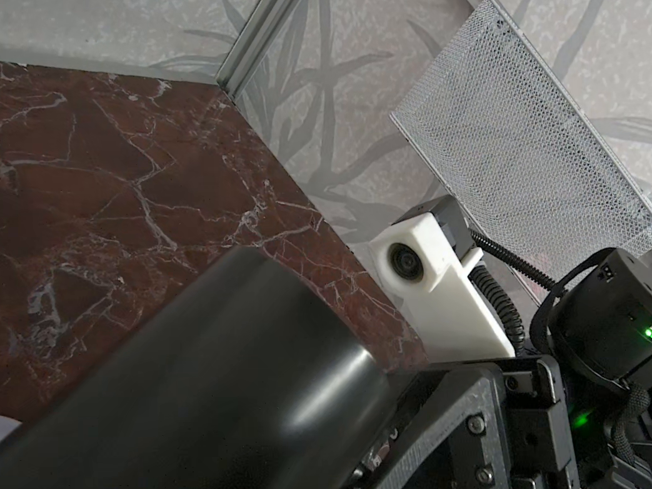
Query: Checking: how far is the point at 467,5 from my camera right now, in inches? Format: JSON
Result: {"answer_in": 23.7}
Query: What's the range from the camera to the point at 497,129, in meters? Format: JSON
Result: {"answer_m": 0.596}
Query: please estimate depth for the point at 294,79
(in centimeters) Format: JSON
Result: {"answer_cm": 76.0}
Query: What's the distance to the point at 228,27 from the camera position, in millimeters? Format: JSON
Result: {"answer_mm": 734}
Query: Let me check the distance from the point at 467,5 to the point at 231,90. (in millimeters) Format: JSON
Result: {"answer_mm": 410}
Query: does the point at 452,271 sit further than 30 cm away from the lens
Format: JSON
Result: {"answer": false}
